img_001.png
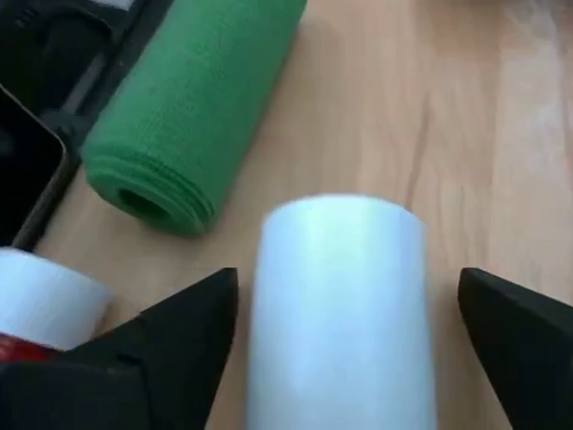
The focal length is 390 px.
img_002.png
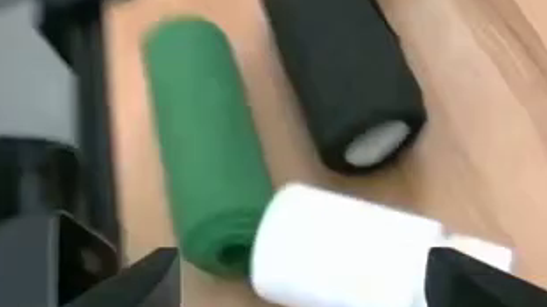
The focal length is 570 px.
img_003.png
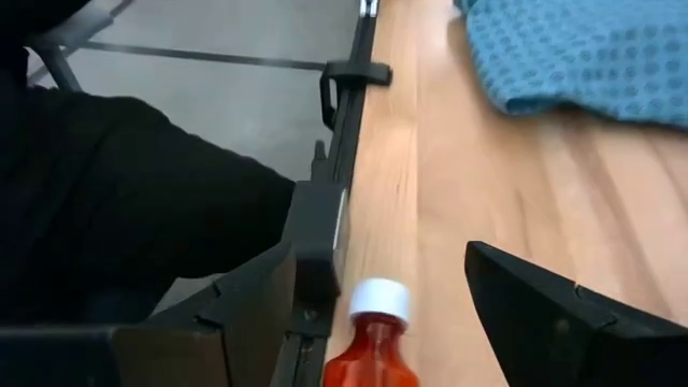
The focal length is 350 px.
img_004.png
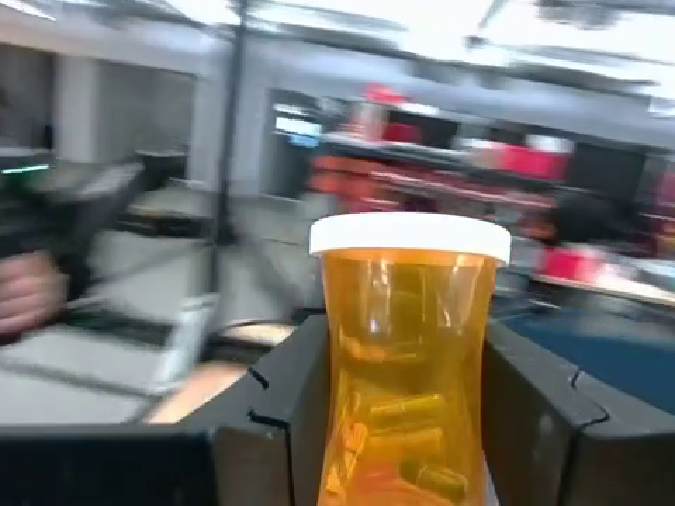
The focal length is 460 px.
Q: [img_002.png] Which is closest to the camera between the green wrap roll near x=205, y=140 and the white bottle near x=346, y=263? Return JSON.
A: {"estimate": "white bottle"}
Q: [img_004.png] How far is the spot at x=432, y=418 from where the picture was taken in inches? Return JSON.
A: {"estimate_in": 3.2}
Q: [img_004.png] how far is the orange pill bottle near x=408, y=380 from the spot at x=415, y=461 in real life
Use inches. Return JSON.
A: {"estimate_in": 0.6}
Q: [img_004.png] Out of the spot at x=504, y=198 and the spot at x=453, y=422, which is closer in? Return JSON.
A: {"estimate": "spot at x=453, y=422"}
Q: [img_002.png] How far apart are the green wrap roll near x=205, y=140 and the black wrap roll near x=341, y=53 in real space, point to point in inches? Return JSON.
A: {"estimate_in": 2.2}
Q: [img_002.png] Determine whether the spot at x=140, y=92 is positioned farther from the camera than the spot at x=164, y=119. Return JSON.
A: {"estimate": true}
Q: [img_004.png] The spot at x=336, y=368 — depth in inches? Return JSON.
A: {"estimate_in": 3.5}
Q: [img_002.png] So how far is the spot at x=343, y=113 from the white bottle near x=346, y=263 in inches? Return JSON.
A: {"estimate_in": 2.1}
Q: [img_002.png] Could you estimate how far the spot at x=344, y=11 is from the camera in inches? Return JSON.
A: {"estimate_in": 8.4}
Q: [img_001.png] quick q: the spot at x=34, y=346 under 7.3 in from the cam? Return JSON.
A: {"estimate": true}
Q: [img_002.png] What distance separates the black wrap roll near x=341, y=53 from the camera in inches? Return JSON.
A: {"estimate_in": 8.0}
